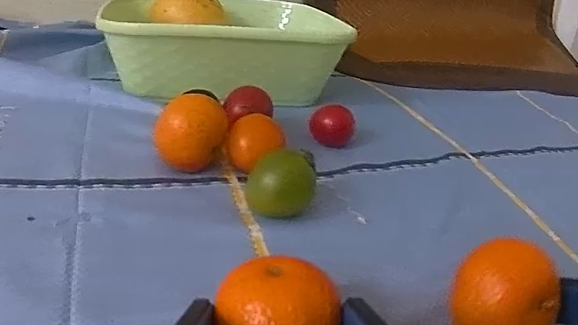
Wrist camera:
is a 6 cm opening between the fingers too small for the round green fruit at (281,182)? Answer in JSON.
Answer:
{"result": false}
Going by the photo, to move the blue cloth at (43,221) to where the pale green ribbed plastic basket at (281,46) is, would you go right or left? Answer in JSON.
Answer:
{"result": "right"}
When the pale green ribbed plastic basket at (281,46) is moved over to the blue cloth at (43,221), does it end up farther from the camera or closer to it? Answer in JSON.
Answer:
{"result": "closer"}
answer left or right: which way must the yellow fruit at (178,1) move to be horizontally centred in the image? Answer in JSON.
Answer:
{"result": "right"}
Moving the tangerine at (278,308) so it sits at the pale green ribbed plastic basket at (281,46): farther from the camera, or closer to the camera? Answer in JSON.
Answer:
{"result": "farther"}
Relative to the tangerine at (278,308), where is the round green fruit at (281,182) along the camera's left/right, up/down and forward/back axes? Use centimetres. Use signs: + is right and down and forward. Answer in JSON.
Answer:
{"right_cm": 0.0, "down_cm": -3.6, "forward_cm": 8.0}
